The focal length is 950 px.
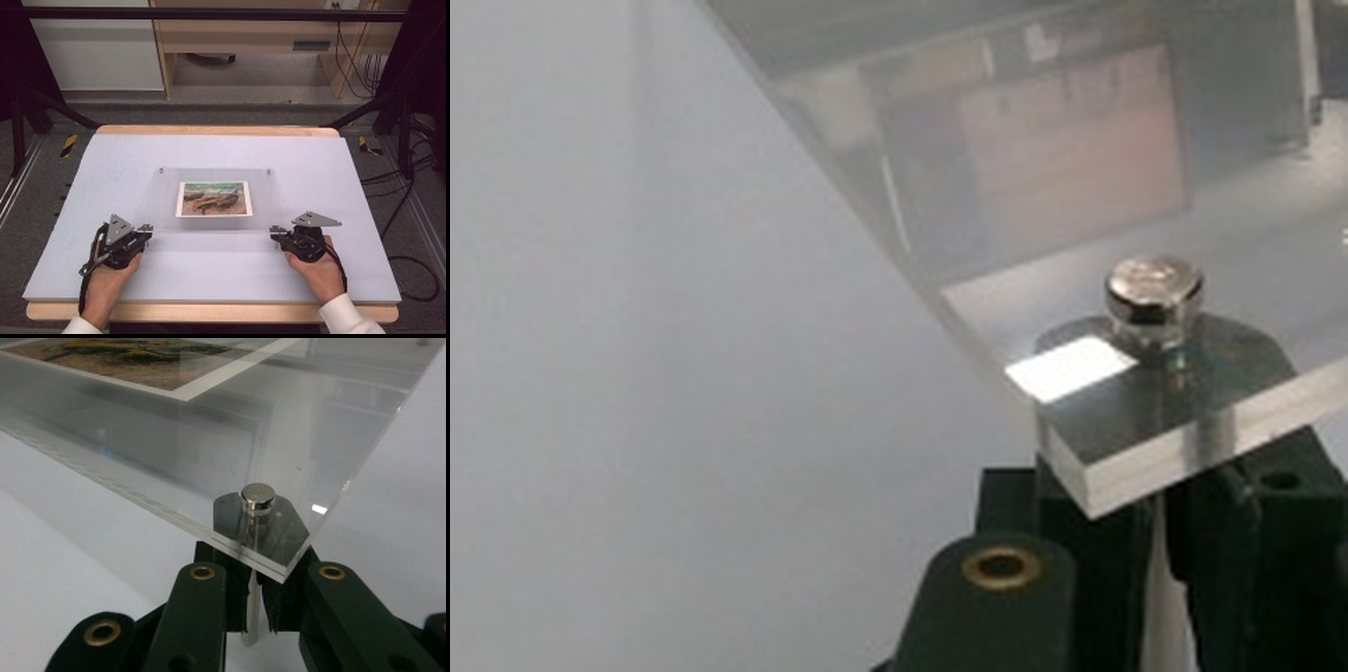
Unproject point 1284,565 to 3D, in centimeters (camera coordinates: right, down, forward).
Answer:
(3.1, 1.9, 7.2)

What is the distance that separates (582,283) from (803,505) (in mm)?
67

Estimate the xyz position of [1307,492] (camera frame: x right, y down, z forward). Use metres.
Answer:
(0.033, 0.013, 0.072)

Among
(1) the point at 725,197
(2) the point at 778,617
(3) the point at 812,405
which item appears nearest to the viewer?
(2) the point at 778,617

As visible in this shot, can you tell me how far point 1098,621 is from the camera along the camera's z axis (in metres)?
0.080

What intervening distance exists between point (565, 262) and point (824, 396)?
0.203ft

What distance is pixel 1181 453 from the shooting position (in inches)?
2.66

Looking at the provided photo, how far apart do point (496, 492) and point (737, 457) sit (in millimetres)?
36

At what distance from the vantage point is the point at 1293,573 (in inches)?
2.85

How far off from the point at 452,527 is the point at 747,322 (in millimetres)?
54

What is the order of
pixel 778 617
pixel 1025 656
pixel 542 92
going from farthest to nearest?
1. pixel 542 92
2. pixel 778 617
3. pixel 1025 656

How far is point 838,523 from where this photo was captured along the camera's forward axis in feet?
0.462

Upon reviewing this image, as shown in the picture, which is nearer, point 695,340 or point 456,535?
point 456,535

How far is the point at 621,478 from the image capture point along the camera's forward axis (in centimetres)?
15.1

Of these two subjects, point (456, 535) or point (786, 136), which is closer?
point (456, 535)

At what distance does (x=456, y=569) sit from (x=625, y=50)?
135mm

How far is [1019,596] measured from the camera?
68mm

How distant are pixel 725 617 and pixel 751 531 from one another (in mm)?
14

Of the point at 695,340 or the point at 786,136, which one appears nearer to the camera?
the point at 695,340

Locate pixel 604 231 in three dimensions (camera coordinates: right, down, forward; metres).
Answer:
(-0.055, -0.020, 0.191)

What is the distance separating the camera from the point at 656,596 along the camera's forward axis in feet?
0.448

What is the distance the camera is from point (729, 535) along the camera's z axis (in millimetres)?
142

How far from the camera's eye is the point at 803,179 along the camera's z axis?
0.642ft
